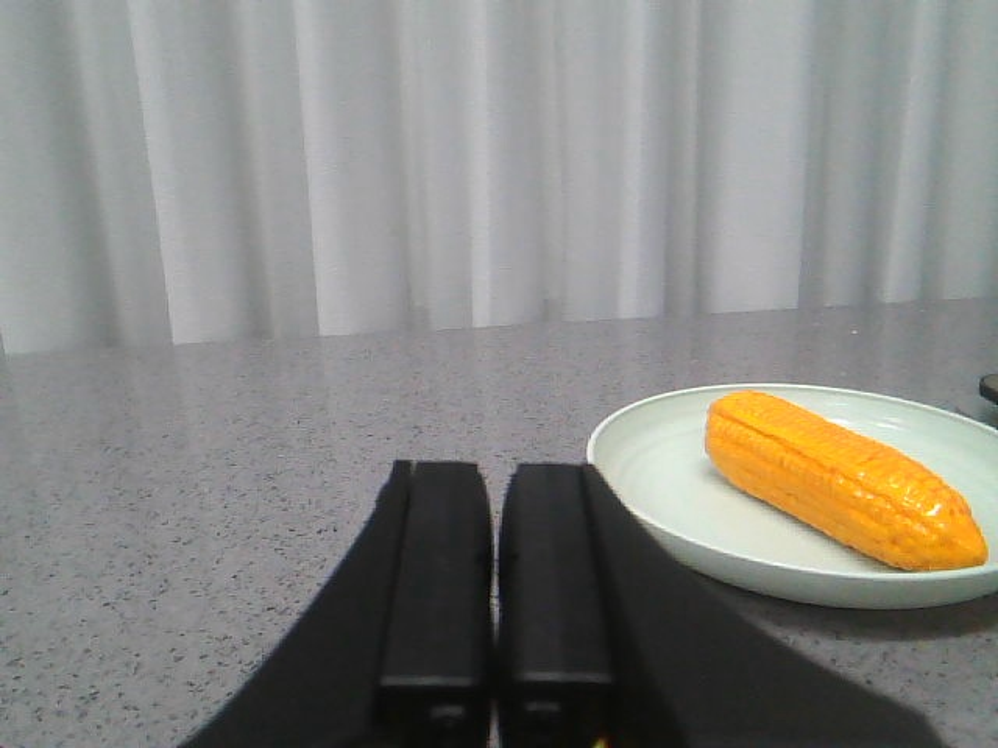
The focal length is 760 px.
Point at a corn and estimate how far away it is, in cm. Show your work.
Pixel: (847, 483)
Opposite edges: (823, 531), (869, 439)
Span in pixels = √((869 − 823)² + (531 − 439)²) = 103 px
Real span ≈ 4.2 cm
Distance = focal length × real span / span in pixels = 760 × 4.2 / 103 = 31.0 cm
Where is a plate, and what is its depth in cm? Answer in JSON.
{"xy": [694, 522], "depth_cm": 33.5}
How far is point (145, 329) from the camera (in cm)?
72.1
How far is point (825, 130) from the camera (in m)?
0.713
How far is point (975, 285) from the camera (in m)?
0.764
